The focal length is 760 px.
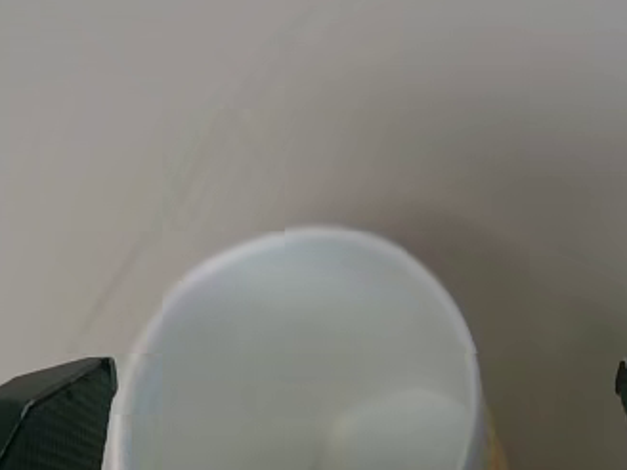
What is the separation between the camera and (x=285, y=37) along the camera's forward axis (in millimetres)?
301

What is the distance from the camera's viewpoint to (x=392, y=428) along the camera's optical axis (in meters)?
0.203

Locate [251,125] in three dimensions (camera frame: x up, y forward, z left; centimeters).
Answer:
(4.1, 29.1, 2.4)

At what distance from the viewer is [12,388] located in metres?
0.081

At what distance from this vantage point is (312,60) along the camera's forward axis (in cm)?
29.1

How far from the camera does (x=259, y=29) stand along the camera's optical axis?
1.014 ft

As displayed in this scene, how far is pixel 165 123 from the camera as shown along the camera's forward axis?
0.311 m

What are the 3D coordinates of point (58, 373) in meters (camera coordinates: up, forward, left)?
(-0.017, 0.090, 0.031)

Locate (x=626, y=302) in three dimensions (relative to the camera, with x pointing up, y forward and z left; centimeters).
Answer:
(-1.8, 20.0, -8.2)

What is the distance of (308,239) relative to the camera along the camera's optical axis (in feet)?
0.508

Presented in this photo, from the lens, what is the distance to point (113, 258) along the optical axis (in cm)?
29.4

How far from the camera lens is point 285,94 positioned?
29.0cm
